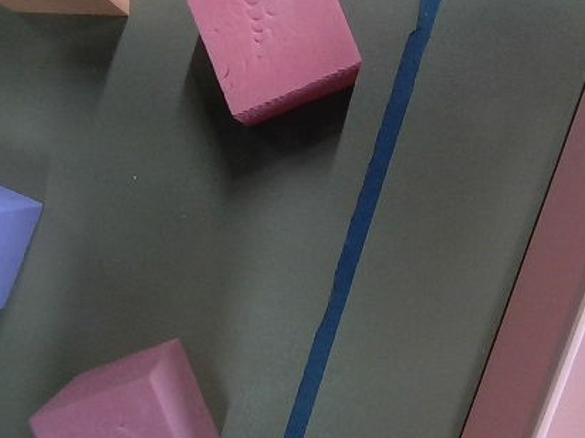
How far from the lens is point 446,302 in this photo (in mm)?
339

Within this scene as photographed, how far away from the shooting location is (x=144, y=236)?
0.344m

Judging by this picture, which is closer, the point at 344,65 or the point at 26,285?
the point at 344,65

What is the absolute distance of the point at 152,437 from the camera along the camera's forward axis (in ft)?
0.966

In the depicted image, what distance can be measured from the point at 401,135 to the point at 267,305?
0.112m

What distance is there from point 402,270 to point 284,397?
0.092 metres

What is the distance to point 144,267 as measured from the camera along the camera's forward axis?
0.346 m

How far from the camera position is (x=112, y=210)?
344 millimetres

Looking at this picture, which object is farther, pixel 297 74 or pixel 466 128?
pixel 466 128

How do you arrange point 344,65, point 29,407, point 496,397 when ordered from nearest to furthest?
point 344,65, point 496,397, point 29,407

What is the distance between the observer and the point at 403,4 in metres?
0.328

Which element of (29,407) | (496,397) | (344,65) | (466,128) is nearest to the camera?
(344,65)

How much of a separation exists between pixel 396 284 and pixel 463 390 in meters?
0.066

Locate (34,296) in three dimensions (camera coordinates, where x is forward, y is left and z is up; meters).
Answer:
(0.350, 0.136, -0.041)

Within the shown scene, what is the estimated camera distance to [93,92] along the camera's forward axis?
34.0 centimetres

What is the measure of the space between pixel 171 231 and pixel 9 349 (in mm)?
108

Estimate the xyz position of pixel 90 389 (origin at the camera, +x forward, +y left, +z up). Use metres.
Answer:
(0.309, 0.094, -0.079)

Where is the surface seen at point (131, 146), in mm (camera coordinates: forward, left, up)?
(341, 84, 38)

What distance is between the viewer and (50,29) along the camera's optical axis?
338 millimetres

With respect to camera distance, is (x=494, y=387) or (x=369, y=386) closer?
(x=494, y=387)

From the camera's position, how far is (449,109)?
33.1 cm

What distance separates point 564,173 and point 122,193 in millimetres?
221

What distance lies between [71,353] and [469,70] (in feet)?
0.834
